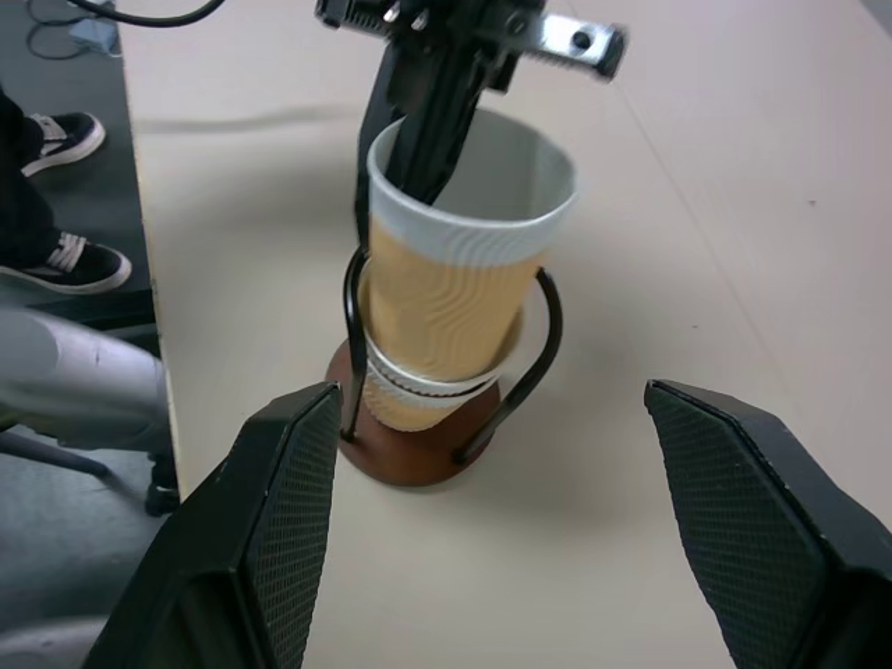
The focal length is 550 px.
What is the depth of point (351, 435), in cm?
29.9
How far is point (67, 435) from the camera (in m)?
0.439
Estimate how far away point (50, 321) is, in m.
0.426
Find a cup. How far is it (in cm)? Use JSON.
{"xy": [453, 264], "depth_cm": 16.6}
